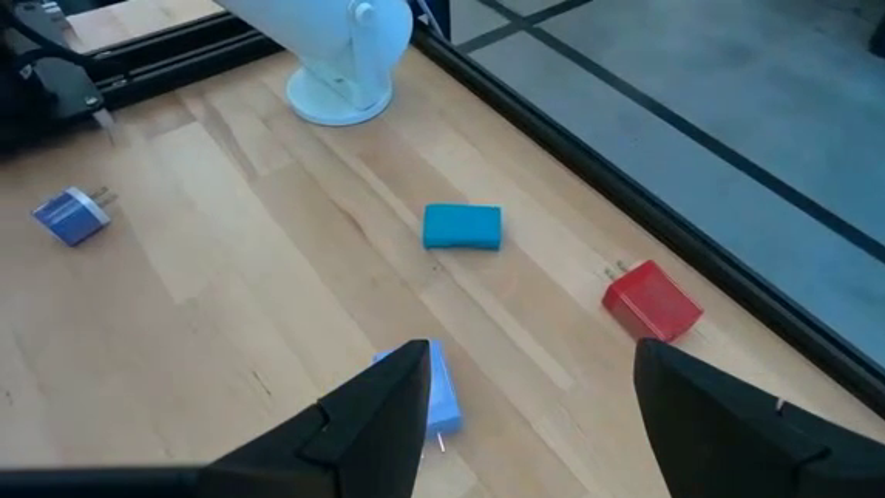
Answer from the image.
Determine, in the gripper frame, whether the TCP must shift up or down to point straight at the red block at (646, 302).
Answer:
Down.
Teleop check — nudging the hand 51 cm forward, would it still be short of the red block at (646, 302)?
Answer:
No.
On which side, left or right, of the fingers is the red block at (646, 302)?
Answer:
Right.
